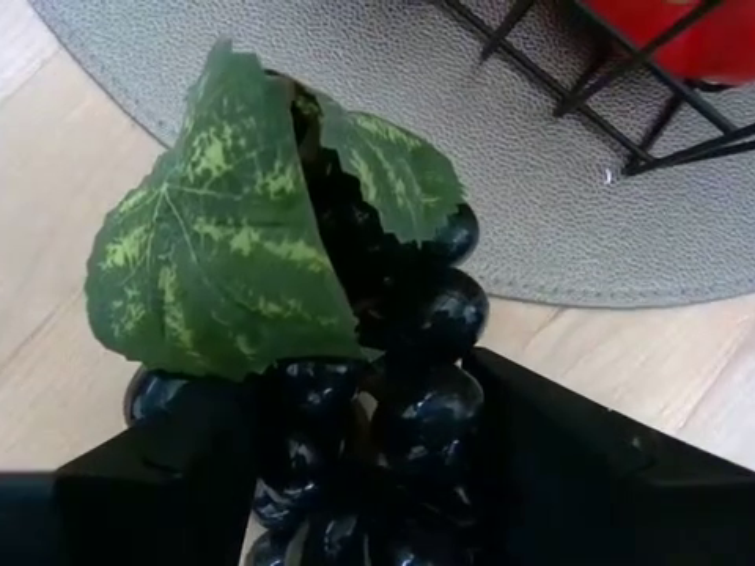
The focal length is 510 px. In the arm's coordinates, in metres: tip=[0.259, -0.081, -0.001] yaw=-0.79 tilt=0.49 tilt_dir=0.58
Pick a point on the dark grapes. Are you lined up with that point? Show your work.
Dark grapes: at (411, 313)
Spot straight below the gripper: (359, 375)
Error right in the image ≈ 0.003 m
Error up in the image ≈ 0.011 m
Image right, in the arm's axes = (cos(yaw), sin(yaw)) = (cos(-0.79), sin(-0.79)) = (0.704, -0.710)
Image up, in the arm's axes = (-sin(yaw), cos(yaw)) = (0.710, 0.704)
Move = error right × image right + error up × image up = 0.003 × (0.704, -0.710) + 0.011 × (0.710, 0.704) = (0.010, 0.006) m
New position = tip + move = (0.259, -0.081) + (0.010, 0.006) = (0.269, -0.075) m
Length of the move = √(0.010² + 0.006²) = 0.012 m
Lined up (within 0.02 m)? 0.012 < 0.02, so yes
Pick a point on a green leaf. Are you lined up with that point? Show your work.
Green leaf: at (222, 236)
Spot straight below the gripper: (359, 375)
Error right in the image ≈ -0.028 m
Error up in the image ≈ 0.022 m
Image right, in the arm's axes = (cos(yaw), sin(yaw)) = (cos(-0.79), sin(-0.79)) = (0.704, -0.710)
Image up, in the arm's axes = (-sin(yaw), cos(yaw)) = (0.710, 0.704)
Move = error right × image right + error up × image up = -0.028 × (0.704, -0.710) + 0.022 × (0.710, 0.704) = (-0.004, 0.035) m
New position = tip + move = (0.259, -0.081) + (-0.004, 0.035) = (0.255, -0.046) m
Length of the move = √((-0.004)² + 0.035²) = 0.035 m
Lined up (within 0.02 m)? 0.035 ≥ 0.02, so no
